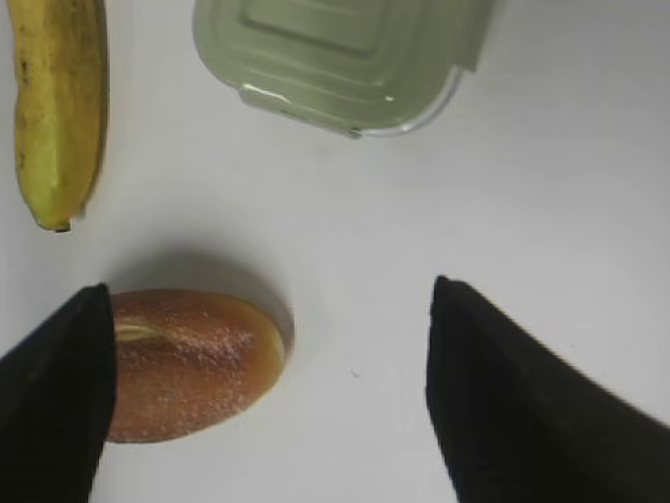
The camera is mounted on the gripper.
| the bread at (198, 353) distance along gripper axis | 12 centimetres |
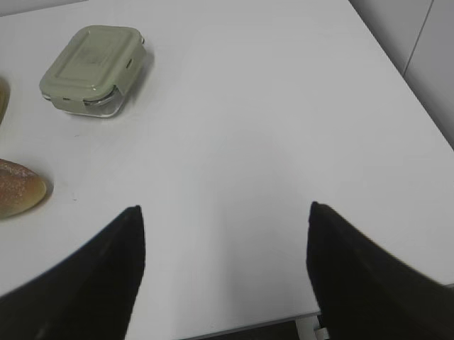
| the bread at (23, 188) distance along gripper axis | 22 centimetres |
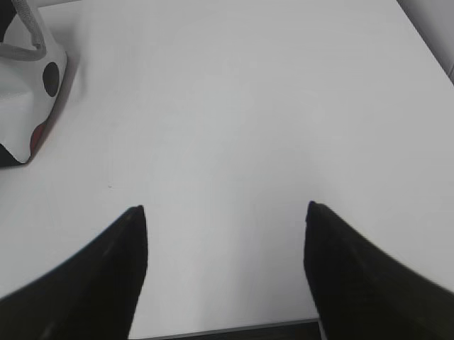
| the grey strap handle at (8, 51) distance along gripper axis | 30 centimetres |
